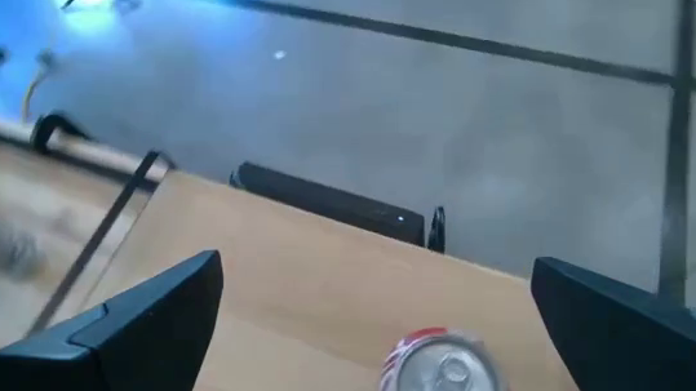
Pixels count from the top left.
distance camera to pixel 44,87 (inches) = 74
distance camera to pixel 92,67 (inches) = 75
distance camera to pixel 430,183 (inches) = 58
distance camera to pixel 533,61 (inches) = 67
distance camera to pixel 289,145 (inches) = 63
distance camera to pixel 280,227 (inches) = 15
